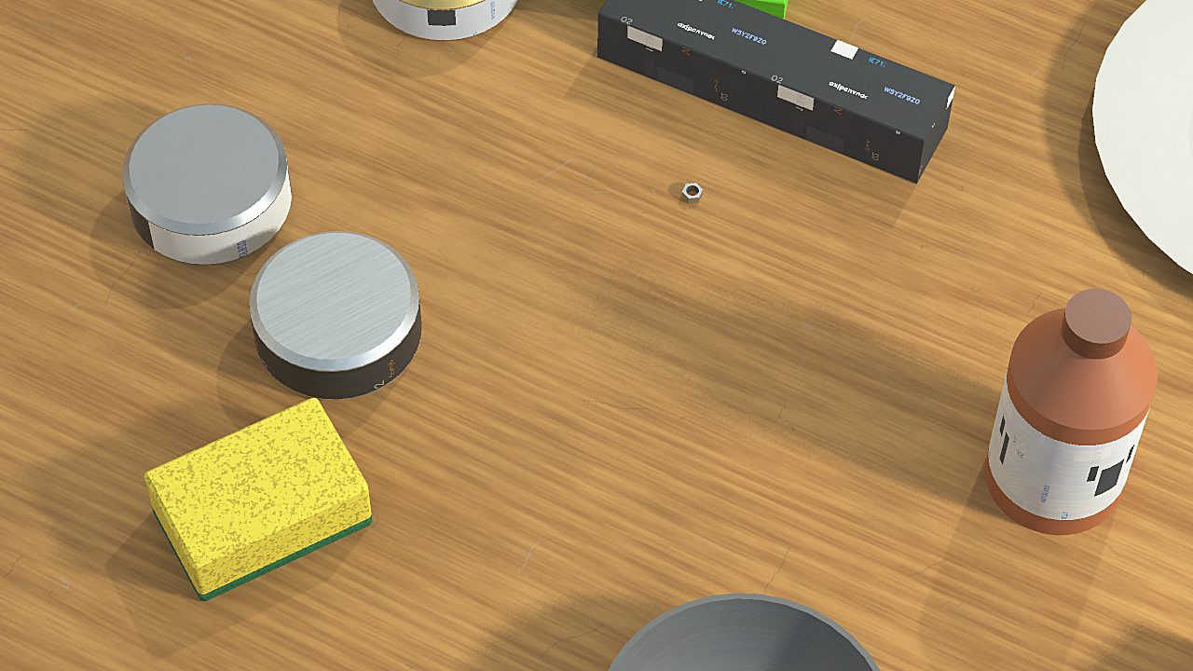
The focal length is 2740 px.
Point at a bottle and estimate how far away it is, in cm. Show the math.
Location: (1071, 415)
Edges: (1002, 389), (1141, 432)
Span in the image = √((1141 − 1002)² + (432 − 389)²) = 145 px
Real span ≈ 6.7 cm
Distance from the camera = focal length × real span / span in the image = 2740 × 6.7 / 145 = 126.6 cm
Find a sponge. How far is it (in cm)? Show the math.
Location: (259, 499)
Edges: (168, 540), (350, 455)
Span in the image = √((350 − 168)² + (540 − 455)²) = 201 px
Real span ≈ 9.5 cm
Distance from the camera = focal length × real span / span in the image = 2740 × 9.5 / 201 = 129.5 cm
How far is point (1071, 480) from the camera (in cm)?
129.3
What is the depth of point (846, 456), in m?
1.36
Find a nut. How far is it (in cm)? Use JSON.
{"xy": [692, 198], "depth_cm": 144.2}
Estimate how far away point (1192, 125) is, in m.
1.47
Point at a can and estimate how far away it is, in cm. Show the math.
Location: (207, 184)
Edges: (128, 202), (287, 166)
Span in the image = √((287 − 128)² + (202 − 166)²) = 163 px
Real span ≈ 8.3 cm
Distance from the camera = focal length × real span / span in the image = 2740 × 8.3 / 163 = 139.5 cm
